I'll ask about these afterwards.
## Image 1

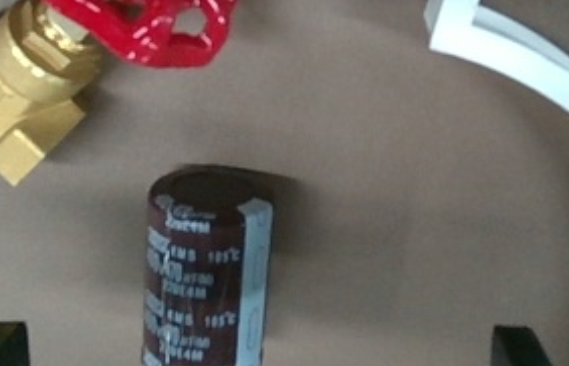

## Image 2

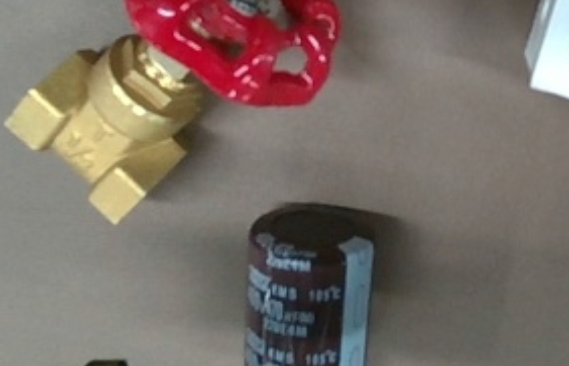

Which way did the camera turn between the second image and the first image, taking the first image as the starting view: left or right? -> left
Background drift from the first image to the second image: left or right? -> right
